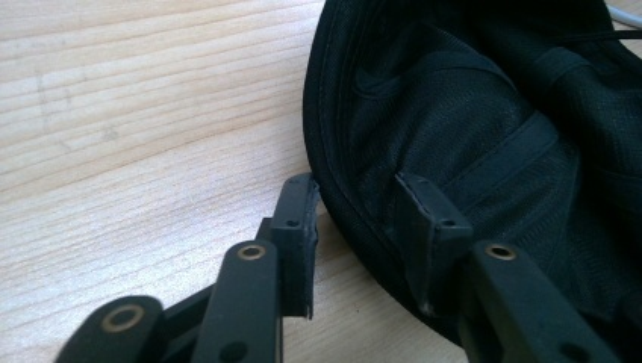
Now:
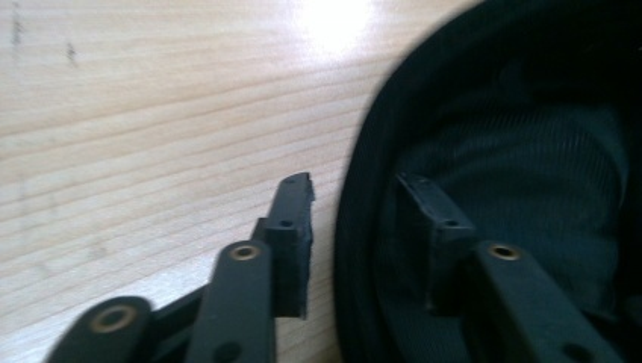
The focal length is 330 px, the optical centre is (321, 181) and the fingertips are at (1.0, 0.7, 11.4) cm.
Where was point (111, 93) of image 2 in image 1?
[113, 4]
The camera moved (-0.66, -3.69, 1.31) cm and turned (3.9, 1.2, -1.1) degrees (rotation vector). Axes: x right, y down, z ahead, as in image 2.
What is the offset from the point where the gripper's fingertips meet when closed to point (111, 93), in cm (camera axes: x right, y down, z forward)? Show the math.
Same point in image 1: (113, 4)
Lens distortion: small
Without the rotation = (113, 4) rotated by (-3.9, -1.2, 1.1) degrees = (114, 26)
Parallax in y = 26 - 93 = -67 px
Pixels from centre = 26 - 181 = -155 px
Depth = (focal length * move down - pixels from centre * move ahead) / parallax = (330 * (-3.69) - (-155) * 1.31) / (-67) = (-1217.7 - (-203.05)) / (-67) = -1014.65 / (-67) = 15.1 cm
Right of the camera = (x - centre x) * depth / focal length = (111 - 321) * 15.1 / 330 = -9.6 cm
Down from the camera = (y - centre y) * depth / focal length = (93 - 181) * 15.1 / 330 = -4.0 cm
From the fingertips = (right, down, depth) - fingertips = (-9.6, -4.0, 15.1) - (1.0, 0.7, 11.4) = (-10.6, -4.7, 3.7) cm
Between the fingers? no
